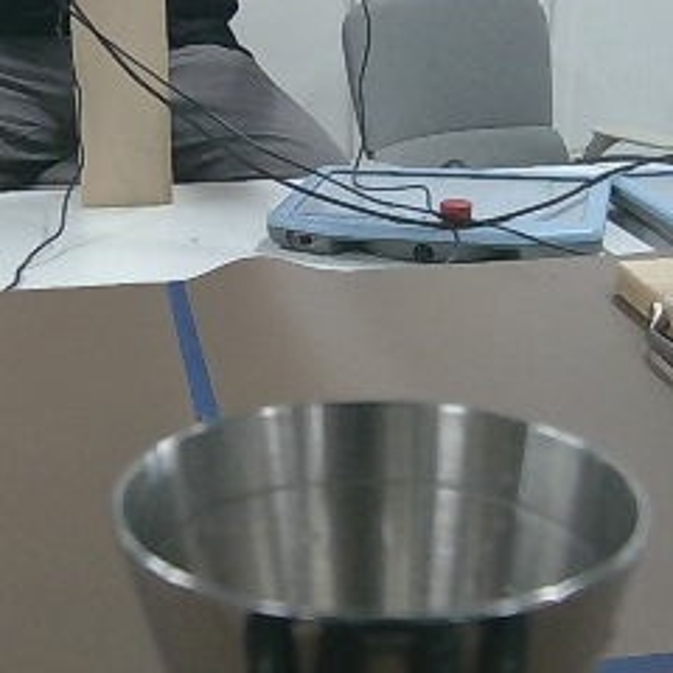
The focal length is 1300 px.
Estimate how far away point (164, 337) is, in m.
0.66
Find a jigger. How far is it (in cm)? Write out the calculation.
Position in the image: (371, 668)
Endpoints: (164, 660), (595, 660)
Size in the image = 595 - 164 = 431 px
Real size ~ 6.1 cm
Distance = focal length * real size / size in the image = 1300 * 6.1 / 431 = 18.4 cm
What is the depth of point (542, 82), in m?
2.36
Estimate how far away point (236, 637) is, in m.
0.17
